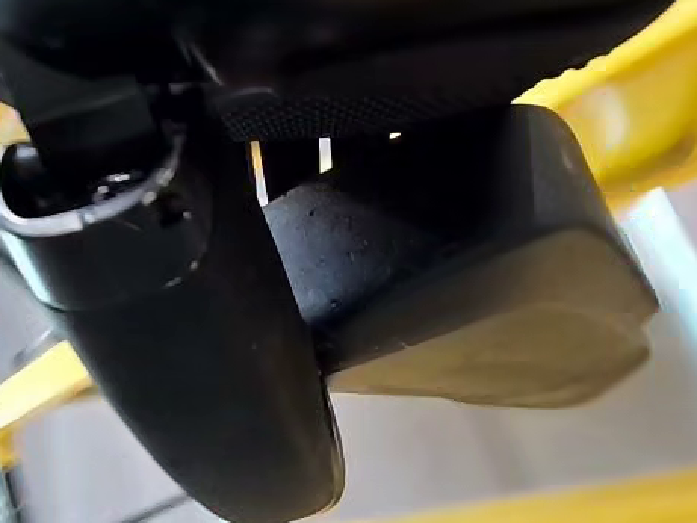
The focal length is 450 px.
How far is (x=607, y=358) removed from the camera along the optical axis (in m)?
0.131

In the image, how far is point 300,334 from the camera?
72 millimetres

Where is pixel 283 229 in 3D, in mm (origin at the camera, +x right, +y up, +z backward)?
(-16, 8, -112)

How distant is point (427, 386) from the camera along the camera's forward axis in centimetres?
10.3

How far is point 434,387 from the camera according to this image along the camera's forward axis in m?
0.105

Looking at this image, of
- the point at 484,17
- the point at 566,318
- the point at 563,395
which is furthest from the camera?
the point at 563,395

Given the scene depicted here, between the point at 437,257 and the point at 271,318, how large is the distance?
34 millimetres

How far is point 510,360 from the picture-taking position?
10.7cm

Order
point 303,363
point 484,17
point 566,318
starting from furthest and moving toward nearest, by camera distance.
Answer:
point 566,318 → point 303,363 → point 484,17

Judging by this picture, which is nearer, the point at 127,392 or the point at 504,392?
the point at 127,392

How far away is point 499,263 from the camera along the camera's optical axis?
83 mm

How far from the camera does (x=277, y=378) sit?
6.8 centimetres

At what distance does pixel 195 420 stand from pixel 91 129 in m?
0.043

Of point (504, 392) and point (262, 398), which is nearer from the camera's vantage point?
point (262, 398)

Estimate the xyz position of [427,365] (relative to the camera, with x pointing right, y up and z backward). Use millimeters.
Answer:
(16, -21, -94)

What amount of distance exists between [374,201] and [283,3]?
0.054m

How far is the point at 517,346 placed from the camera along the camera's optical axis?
0.336 ft

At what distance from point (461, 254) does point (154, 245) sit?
53 mm

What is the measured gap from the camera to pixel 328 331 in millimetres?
83

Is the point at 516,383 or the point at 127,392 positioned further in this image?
the point at 516,383

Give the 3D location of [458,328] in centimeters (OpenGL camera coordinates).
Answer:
(2.1, -1.3, -8.7)

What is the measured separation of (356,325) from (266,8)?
5.2cm

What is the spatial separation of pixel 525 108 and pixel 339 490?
87 mm
